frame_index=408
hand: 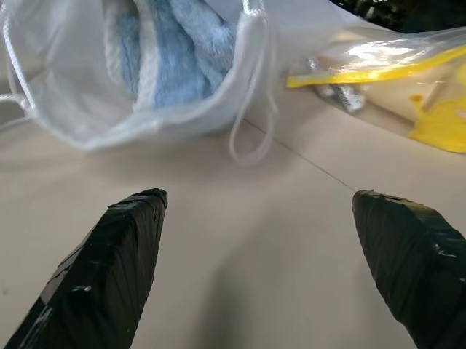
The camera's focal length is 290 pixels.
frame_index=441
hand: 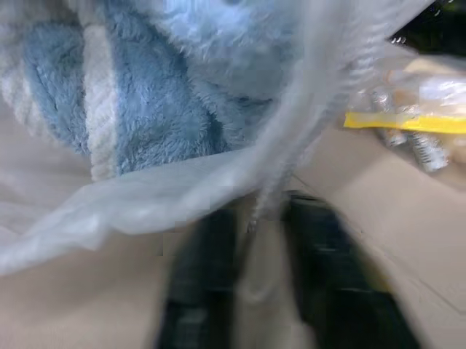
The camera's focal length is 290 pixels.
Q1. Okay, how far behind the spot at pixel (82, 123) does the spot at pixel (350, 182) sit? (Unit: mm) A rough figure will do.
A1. 74 millimeters

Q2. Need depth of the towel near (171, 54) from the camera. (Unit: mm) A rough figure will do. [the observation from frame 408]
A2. 179 millimeters

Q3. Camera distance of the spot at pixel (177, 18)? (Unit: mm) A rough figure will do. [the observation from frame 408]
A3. 176 millimeters

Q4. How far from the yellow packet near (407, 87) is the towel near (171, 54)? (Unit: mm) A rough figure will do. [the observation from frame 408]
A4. 202 millimeters

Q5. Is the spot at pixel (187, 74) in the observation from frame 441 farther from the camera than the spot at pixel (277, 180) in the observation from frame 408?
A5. Nope

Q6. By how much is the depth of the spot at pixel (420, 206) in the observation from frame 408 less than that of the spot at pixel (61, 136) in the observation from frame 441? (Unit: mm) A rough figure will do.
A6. 21 millimeters

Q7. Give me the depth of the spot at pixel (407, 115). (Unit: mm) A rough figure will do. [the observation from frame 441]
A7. 181 millimeters

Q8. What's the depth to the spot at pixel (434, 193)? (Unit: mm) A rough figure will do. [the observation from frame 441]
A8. 175 millimeters

